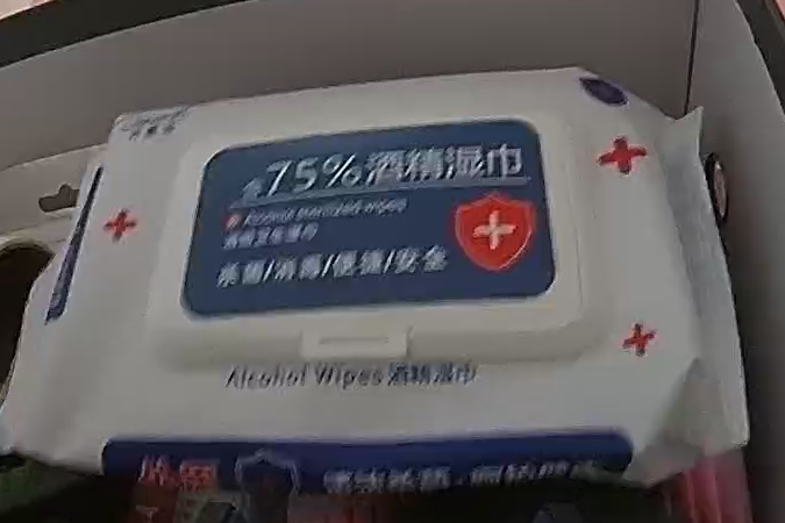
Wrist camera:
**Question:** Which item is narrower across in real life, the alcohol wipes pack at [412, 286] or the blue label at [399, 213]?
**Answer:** blue label

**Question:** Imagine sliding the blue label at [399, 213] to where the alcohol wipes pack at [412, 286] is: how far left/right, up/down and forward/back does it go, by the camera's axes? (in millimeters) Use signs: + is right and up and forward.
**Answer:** [+2, -15, -6]

